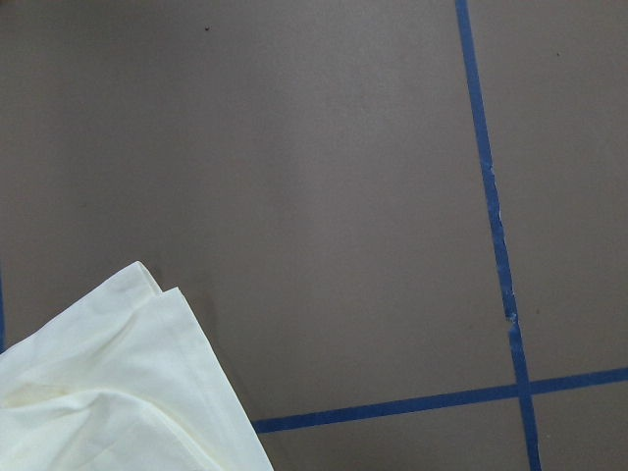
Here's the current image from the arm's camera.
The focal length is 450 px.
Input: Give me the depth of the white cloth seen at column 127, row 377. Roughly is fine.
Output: 33 cm
